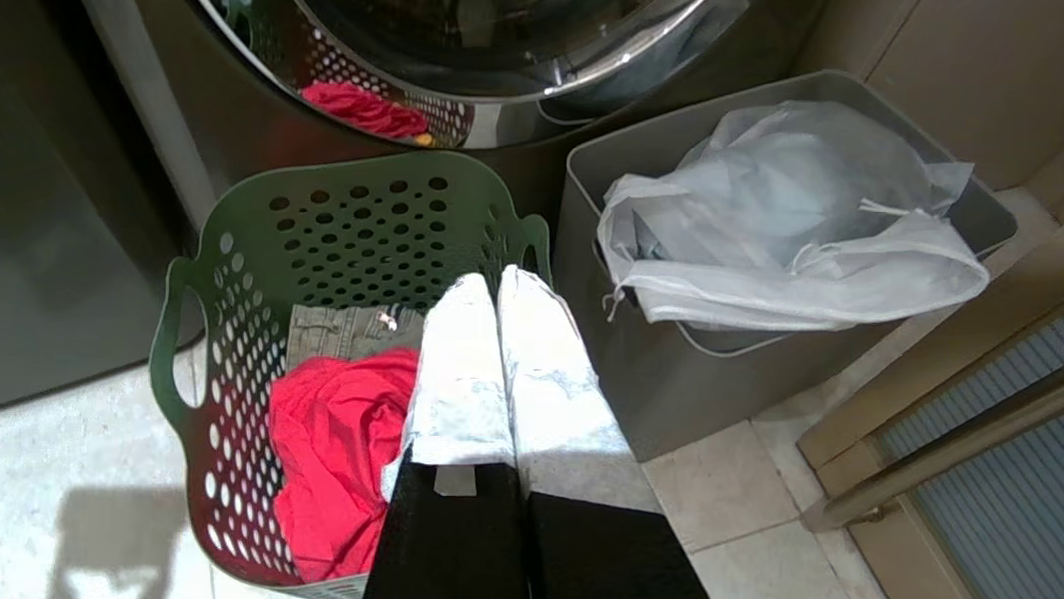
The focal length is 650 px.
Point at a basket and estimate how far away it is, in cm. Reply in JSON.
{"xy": [361, 232], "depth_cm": 71.4}
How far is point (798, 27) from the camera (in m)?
0.667
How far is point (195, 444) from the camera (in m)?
0.489
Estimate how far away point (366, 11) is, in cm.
52.4
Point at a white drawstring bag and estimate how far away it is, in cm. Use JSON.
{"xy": [791, 237], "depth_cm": 58.3}
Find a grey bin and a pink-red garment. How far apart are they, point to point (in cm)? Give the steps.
Grey bin: pixel (689, 379), depth: about 61.4 cm
Pink-red garment: pixel (343, 99), depth: about 57.6 cm
Offset across the image: about 40.8 cm
Depth offset = 61.4 - 57.6 = 3.8 cm
Total distance = sqrt(offset across the image^2 + depth offset^2) = sqrt(40.8^2 + 3.8^2) = 41.0 cm
